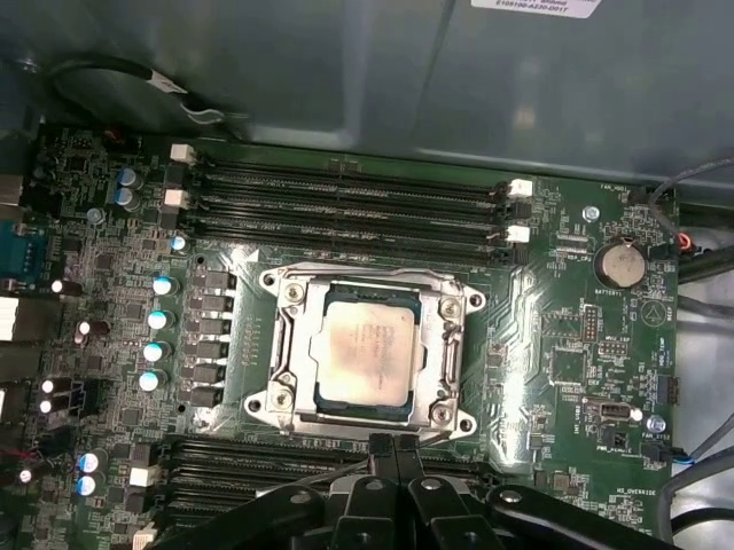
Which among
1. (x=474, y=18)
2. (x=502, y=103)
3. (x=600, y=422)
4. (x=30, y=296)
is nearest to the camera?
(x=474, y=18)

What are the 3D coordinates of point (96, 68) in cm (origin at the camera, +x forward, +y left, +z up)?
(15.4, 9.1, 7.3)

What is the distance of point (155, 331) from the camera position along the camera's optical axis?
202mm

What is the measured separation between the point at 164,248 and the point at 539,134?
167mm

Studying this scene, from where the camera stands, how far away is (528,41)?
0.125 metres

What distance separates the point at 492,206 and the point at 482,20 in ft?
0.336

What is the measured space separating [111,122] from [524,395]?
22.1cm

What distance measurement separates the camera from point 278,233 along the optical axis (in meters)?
0.206

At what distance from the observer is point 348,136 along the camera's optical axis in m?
0.203

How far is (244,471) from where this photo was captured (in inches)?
7.71

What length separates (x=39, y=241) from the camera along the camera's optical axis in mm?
202

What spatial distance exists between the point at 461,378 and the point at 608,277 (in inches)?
3.19

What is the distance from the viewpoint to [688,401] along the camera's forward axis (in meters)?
0.222

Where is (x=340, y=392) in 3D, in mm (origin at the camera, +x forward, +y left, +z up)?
(195, 10, -48)

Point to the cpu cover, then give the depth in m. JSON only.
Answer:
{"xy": [442, 344], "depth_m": 0.200}

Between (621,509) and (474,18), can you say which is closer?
(474,18)

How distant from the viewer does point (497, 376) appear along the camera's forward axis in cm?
20.6
